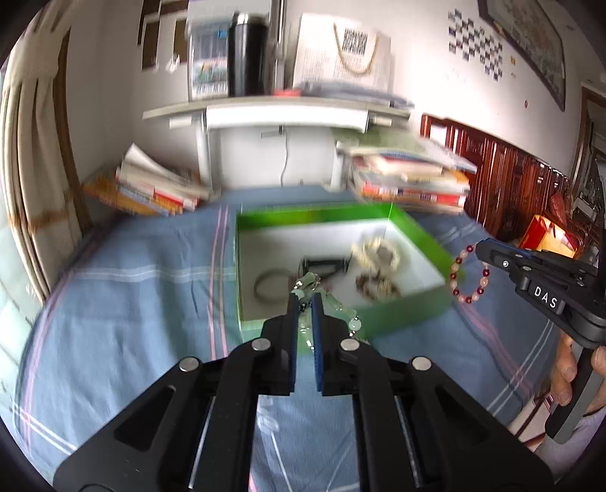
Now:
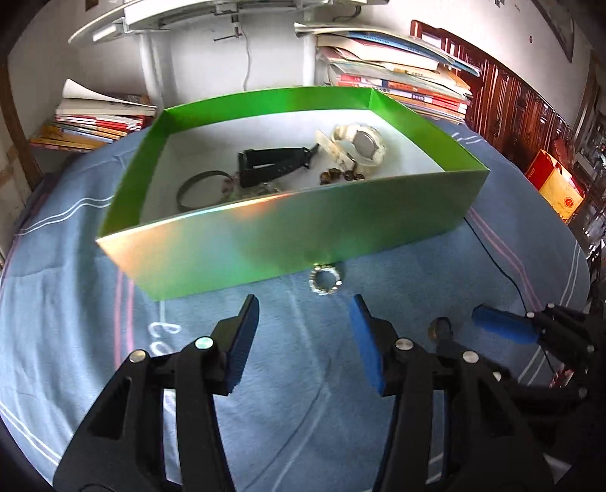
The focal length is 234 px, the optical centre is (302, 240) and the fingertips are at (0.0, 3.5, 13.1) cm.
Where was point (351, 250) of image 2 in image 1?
[375, 334]
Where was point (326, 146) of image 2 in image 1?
[359, 256]
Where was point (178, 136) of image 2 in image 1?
[247, 236]
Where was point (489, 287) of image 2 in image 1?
[468, 350]
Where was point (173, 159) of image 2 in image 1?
[244, 254]
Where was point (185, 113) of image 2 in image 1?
[253, 219]
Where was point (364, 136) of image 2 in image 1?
[385, 249]
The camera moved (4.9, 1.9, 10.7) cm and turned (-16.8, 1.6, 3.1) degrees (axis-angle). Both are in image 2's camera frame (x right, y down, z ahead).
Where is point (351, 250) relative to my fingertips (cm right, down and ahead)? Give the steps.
Same point in image 1: (375, 334)
Lens distortion: too large to triangulate
Depth by eye ≈ 16.1 cm
Right of the camera = (x - centre x) * depth / focal length = (351 - 302) * 16.1 / 234 = 3.4 cm
Down from the camera = (y - centre y) * depth / focal length = (250 - 240) * 16.1 / 234 = 0.7 cm
Offset = (right, down, depth) - fingertips = (3.4, 0.7, 16.1) - (0.0, 3.5, 13.1) = (3.4, -2.8, 3.0) cm
Between the fingers? no
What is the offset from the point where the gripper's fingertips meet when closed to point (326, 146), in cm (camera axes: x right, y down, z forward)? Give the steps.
Same point in image 1: (359, 256)
Lens distortion: too large to triangulate
Depth by eye ≈ 23.8 cm
Right of the camera ≈ 2.6 cm
Down from the camera ≈ -10.2 cm
Offset = (right, down, depth) - fingertips = (2.6, -10.2, 23.8) - (0.0, 3.5, 13.1) = (2.6, -13.7, 10.7) cm
Between the fingers? no
